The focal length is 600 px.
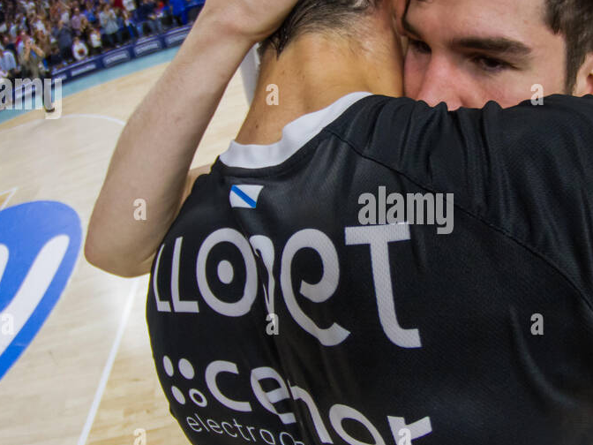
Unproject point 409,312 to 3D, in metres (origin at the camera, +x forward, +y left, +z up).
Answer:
(0.82, -0.16, -0.13)

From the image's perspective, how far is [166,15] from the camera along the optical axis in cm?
1666

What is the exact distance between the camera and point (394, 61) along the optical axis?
1157mm

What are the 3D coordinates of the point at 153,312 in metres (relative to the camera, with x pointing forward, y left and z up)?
(1.21, 0.27, -0.17)

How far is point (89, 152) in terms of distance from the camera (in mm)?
10105

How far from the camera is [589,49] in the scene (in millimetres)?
1226

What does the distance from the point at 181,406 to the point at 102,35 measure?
16.1 m

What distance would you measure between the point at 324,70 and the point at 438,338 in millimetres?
502

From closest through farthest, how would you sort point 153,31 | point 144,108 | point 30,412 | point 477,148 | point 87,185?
point 477,148 → point 144,108 → point 30,412 → point 87,185 → point 153,31

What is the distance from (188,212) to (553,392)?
0.70 metres

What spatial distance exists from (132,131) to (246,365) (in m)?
0.54

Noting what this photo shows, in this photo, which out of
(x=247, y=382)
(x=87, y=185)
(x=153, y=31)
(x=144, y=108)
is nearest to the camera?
(x=247, y=382)

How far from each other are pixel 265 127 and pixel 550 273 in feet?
1.76

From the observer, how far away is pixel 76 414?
549cm

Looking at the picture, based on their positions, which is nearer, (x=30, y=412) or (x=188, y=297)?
(x=188, y=297)

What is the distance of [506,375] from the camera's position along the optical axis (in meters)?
0.79

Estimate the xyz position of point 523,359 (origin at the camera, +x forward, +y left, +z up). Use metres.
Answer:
(0.78, -0.31, -0.19)

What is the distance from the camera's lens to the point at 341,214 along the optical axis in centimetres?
87

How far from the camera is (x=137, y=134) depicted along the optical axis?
1272 mm

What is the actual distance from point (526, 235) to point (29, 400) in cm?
589

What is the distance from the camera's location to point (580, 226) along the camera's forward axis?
0.73 m

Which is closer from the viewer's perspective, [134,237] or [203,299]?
[203,299]

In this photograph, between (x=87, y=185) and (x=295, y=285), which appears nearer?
(x=295, y=285)
